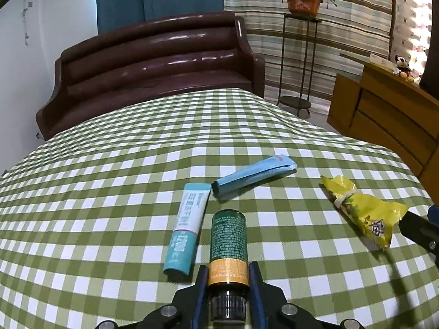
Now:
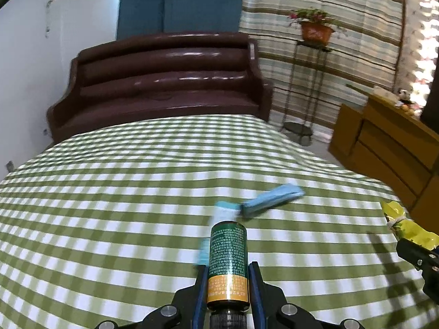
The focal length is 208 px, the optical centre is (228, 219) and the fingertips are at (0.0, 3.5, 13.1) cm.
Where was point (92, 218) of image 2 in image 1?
[78, 218]
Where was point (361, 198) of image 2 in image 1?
[366, 167]
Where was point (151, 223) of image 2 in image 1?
[143, 216]
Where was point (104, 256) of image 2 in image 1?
[93, 264]
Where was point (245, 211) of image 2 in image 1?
[224, 191]
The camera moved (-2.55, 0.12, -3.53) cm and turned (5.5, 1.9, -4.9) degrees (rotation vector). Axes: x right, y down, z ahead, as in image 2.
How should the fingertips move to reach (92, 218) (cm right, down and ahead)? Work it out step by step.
Match in image 1: (78, 218)
Lens distortion: too large to triangulate
Depth ≈ 19.7 cm
Right of the camera ≈ -15.4 cm
Down from the camera ≈ -0.2 cm
Offset = (right, down, depth) − fingertips = (-15.4, -0.2, 19.7) − (0.0, 3.5, 13.1) = (-15.4, -3.7, 6.6) cm
Is that point where the fingertips would close? no
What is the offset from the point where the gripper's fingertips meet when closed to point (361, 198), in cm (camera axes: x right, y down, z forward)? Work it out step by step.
Match in image 1: (366, 167)
Lens distortion: too large to triangulate
Depth ≈ 25.0 cm
Right of the camera ≈ 18.8 cm
Down from the camera ≈ -3.0 cm
Offset = (right, down, depth) − fingertips = (18.8, -3.0, 25.0) − (0.0, 3.5, 13.1) = (18.8, -6.5, 11.9) cm
Is that point where the fingertips would close? no
